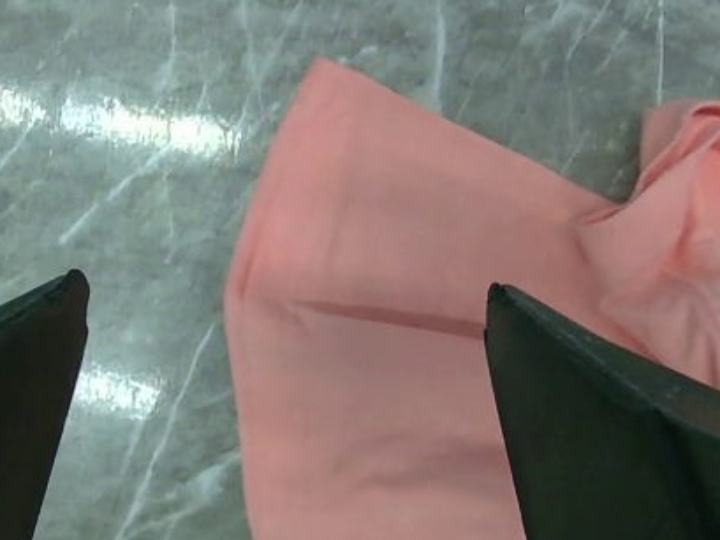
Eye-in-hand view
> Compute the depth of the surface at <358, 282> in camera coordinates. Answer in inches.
12.7 in
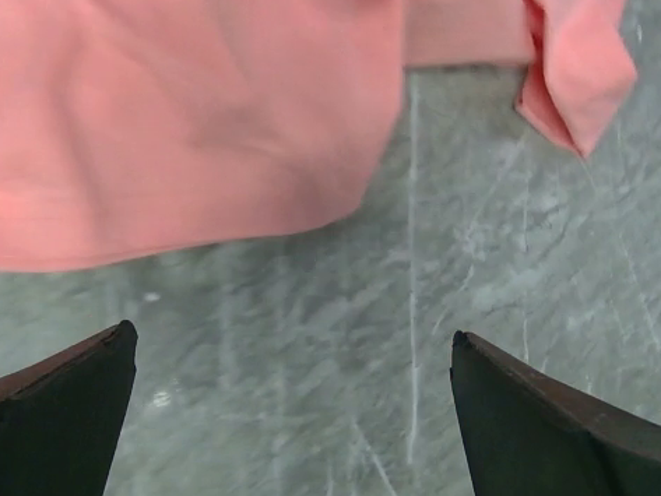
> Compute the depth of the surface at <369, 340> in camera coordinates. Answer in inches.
11.8 in
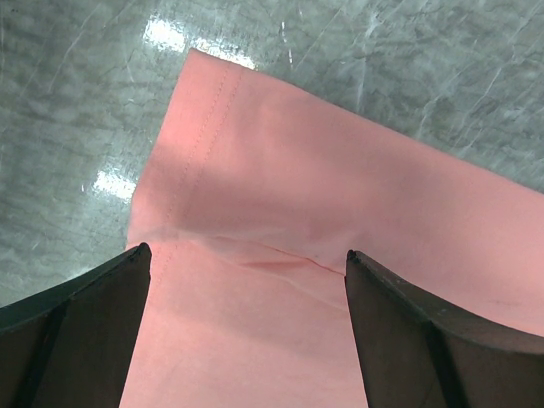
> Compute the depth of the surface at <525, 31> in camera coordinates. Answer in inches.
7.1 in
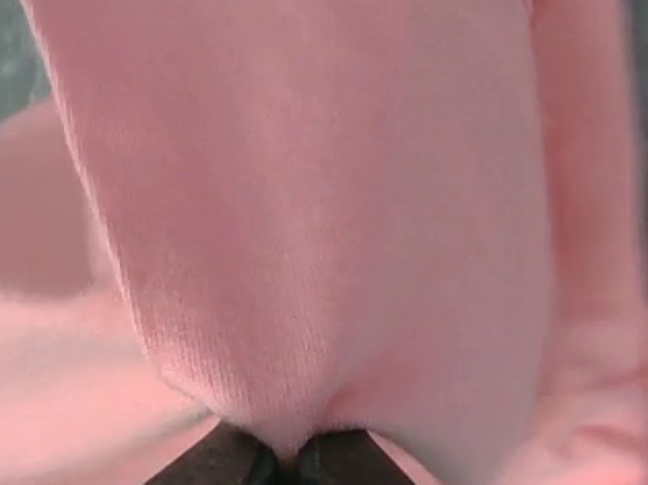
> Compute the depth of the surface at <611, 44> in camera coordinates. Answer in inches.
8.4 in
